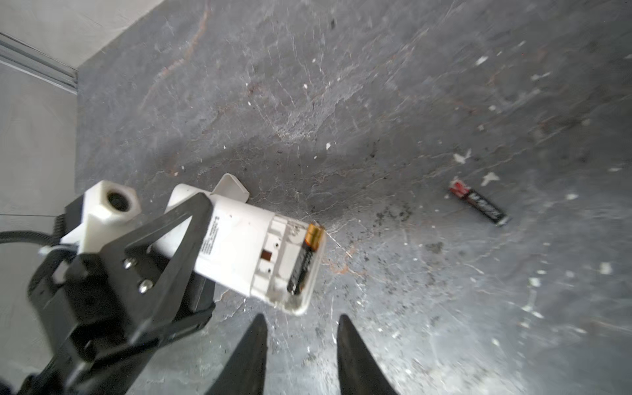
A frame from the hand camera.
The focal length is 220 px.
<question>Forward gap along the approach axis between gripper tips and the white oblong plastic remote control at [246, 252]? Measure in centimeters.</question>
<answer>Approx. 5.4 cm.</answer>
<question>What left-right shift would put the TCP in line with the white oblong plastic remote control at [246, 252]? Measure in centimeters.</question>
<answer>Approximately 3.6 cm left.</answer>
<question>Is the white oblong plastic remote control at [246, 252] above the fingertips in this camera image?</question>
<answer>Yes.</answer>
